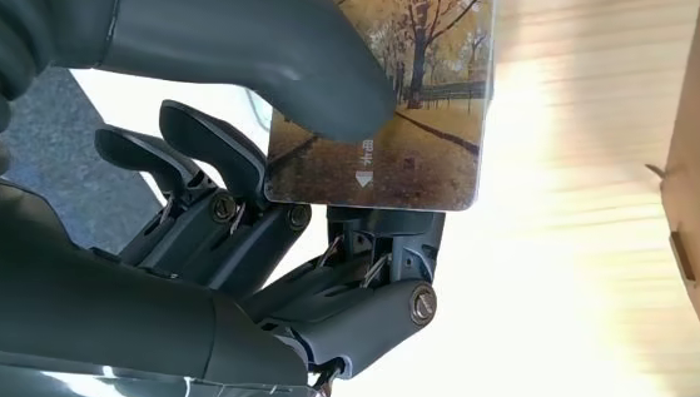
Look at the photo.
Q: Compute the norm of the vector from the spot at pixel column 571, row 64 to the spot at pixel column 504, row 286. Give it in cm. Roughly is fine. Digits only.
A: 13
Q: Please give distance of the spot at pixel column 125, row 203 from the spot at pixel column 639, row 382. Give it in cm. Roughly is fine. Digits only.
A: 139
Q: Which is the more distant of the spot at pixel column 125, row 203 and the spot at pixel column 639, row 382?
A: spot at pixel column 125, row 203
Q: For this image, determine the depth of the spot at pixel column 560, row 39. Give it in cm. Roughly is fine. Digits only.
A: 19
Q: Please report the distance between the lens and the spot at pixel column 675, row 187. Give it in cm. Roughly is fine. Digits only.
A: 21
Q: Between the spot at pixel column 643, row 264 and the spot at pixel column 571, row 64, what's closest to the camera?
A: spot at pixel column 571, row 64
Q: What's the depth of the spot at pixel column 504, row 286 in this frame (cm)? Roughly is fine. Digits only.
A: 29
